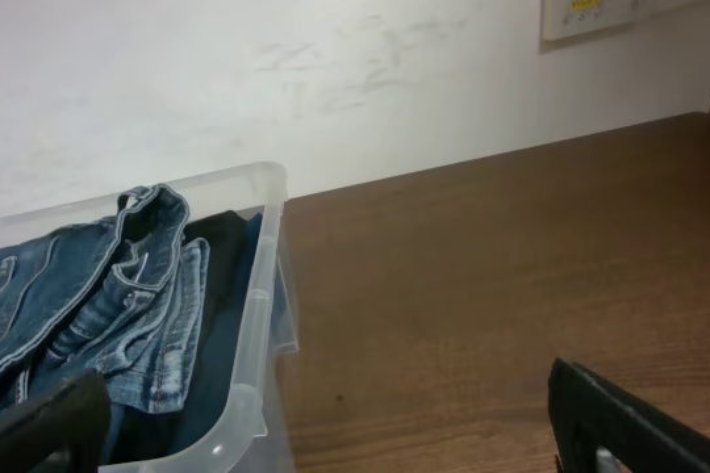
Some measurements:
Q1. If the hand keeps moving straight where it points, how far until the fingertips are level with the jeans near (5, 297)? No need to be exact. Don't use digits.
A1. Seventeen centimetres.

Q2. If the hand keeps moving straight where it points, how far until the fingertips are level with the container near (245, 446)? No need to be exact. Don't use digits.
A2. Three centimetres.

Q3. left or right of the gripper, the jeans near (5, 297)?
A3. Left.

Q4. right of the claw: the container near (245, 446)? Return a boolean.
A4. False

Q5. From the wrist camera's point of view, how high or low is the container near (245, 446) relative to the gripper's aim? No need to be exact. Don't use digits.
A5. Down six centimetres.

